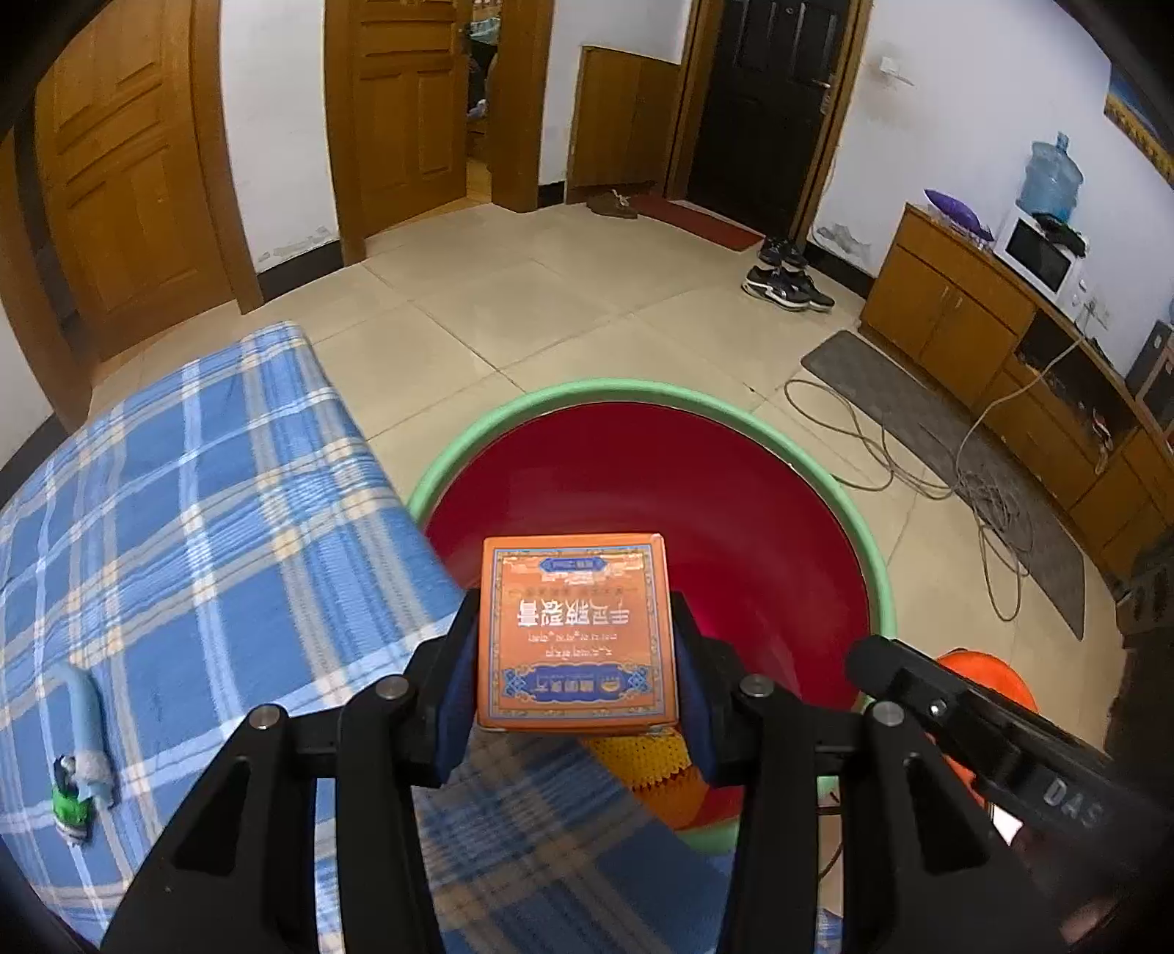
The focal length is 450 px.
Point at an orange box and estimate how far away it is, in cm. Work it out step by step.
Location: (577, 624)
Edge pixels: (479, 634), (671, 634)
Size in pixels = 671 - 479 = 192 px
True size ≈ 4.4 cm
Depth = focal length · true size / size in pixels = 450 · 4.4 / 192 = 10.3 cm
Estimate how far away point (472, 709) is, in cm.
9.0
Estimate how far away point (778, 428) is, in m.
1.063
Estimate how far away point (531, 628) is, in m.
0.098
